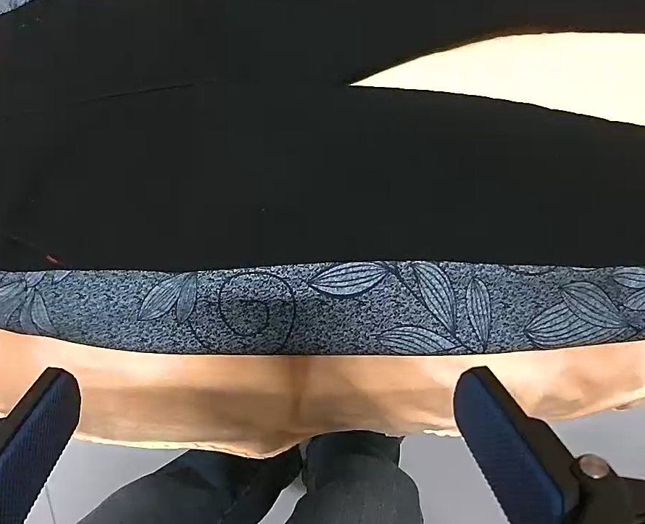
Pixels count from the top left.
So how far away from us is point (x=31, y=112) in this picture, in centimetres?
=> approximately 32 centimeters
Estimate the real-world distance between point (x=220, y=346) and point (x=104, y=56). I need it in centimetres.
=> approximately 27 centimeters
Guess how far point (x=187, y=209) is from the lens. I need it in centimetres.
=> approximately 31 centimeters
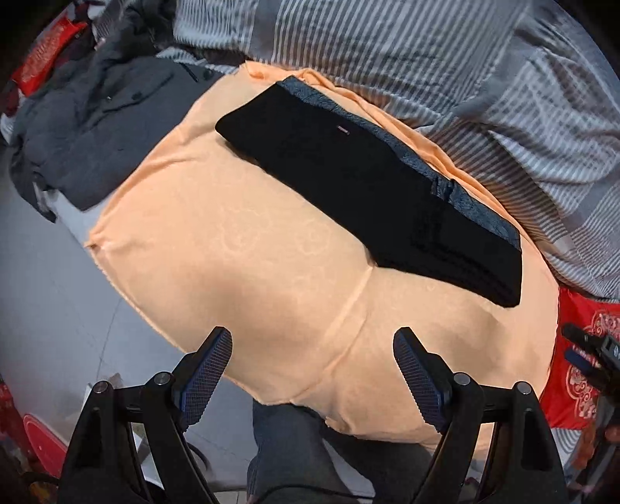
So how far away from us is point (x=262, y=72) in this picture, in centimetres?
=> approximately 37 centimeters
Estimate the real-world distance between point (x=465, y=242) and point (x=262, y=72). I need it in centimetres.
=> approximately 51 centimeters
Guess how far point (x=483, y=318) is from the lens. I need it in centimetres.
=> approximately 35 centimeters
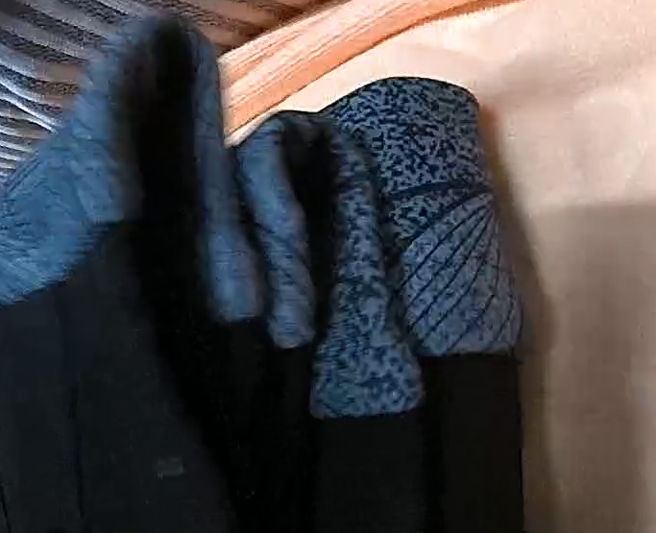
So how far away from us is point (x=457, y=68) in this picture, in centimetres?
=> approximately 14 centimeters
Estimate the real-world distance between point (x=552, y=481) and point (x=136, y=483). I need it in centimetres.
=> approximately 8 centimeters
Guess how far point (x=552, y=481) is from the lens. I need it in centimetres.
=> approximately 11 centimeters
